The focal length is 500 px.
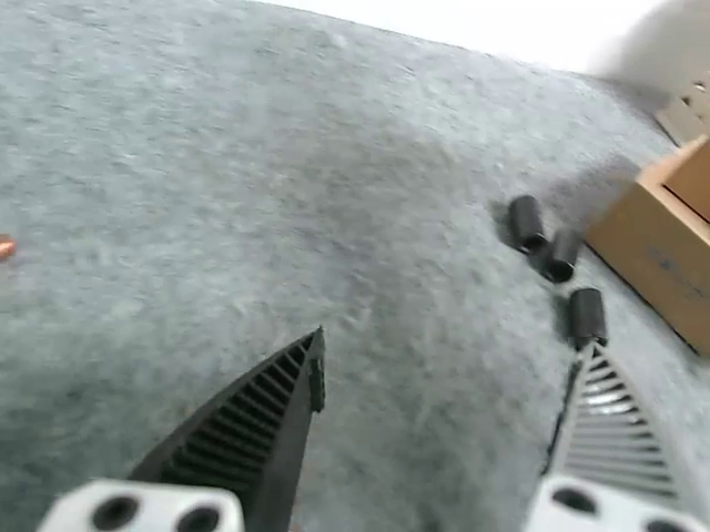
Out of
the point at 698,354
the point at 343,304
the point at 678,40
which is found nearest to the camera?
the point at 343,304

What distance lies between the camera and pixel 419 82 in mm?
380

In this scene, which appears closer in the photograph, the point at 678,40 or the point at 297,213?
the point at 297,213

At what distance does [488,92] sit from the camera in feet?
1.343

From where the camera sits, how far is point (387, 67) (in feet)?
1.242

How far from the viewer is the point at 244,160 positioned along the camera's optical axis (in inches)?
10.46

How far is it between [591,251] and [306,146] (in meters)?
0.192

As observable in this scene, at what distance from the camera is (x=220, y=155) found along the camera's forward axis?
26.2cm

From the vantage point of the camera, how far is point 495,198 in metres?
0.322

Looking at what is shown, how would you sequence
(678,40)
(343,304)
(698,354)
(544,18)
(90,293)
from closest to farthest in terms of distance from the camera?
(90,293) < (343,304) < (698,354) < (544,18) < (678,40)

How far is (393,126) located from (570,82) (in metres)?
0.252

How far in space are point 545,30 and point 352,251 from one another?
337mm

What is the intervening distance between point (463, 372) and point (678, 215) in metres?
0.160

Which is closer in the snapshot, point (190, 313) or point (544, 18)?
point (190, 313)

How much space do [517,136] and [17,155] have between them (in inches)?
12.58

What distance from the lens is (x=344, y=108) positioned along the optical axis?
0.327m

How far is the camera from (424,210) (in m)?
0.291

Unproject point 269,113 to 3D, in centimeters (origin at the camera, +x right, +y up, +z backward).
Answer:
(-5.1, 9.0, -29.7)

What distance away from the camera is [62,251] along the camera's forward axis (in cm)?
19.9

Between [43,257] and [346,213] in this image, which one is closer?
[43,257]

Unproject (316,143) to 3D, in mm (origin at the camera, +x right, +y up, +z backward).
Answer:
(-23, 72, -295)

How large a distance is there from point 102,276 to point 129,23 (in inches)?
7.39

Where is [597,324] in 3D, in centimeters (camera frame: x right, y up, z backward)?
(12.5, -3.0, -26.0)
